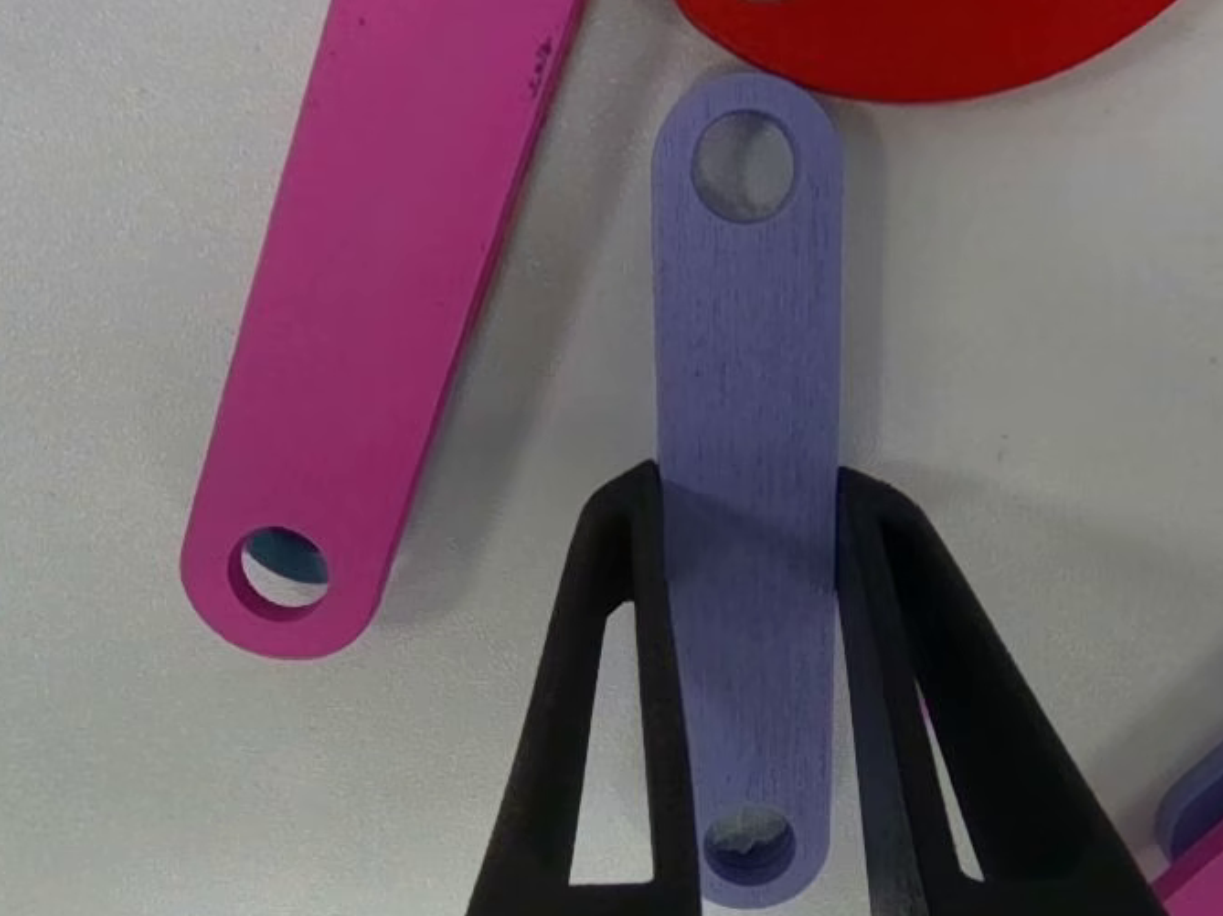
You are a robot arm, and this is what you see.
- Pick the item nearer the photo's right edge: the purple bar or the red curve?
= the red curve
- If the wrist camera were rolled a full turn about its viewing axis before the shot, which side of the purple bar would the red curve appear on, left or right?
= right
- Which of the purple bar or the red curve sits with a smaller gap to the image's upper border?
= the red curve
